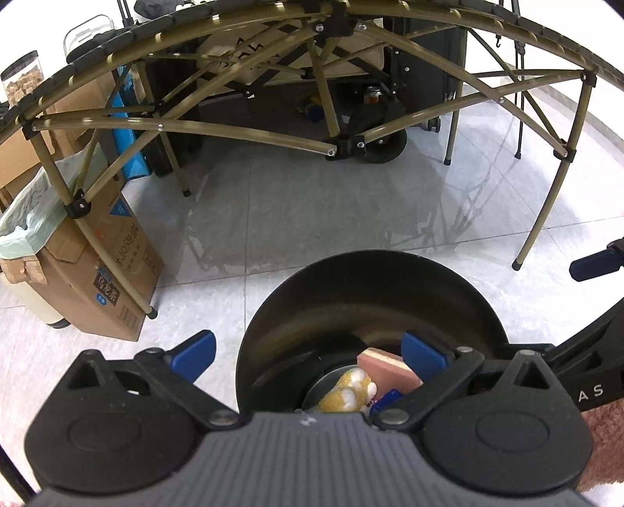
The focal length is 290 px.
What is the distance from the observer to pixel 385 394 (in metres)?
0.377

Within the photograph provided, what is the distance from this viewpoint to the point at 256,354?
0.244 metres

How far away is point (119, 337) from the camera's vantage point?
0.524m

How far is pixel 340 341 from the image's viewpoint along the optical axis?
1.276 ft

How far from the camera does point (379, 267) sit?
27.8cm

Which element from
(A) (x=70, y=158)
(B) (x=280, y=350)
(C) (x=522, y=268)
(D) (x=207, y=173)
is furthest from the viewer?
(D) (x=207, y=173)

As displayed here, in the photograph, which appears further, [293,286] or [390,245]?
[390,245]

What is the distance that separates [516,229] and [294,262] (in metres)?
0.591

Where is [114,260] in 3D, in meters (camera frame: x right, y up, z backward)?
(-0.351, 0.001, -0.439)

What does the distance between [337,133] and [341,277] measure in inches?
7.07

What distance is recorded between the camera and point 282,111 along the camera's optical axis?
1182 mm

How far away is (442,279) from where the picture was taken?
0.252 m

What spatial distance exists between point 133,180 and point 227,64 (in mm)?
609

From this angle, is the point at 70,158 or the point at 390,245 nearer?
the point at 70,158

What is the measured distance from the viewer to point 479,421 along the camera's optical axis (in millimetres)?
52

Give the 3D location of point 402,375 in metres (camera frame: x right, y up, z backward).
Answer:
(0.125, -0.155, -0.361)

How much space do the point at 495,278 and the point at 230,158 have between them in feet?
2.926

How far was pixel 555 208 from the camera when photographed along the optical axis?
0.672m

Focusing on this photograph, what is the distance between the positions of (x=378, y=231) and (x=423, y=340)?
0.566 m

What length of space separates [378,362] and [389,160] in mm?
652

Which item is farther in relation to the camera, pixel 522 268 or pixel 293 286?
pixel 522 268

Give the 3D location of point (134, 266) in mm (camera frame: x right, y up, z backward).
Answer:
(-371, -11, -534)

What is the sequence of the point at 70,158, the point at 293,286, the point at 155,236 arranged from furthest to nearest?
the point at 155,236 → the point at 70,158 → the point at 293,286
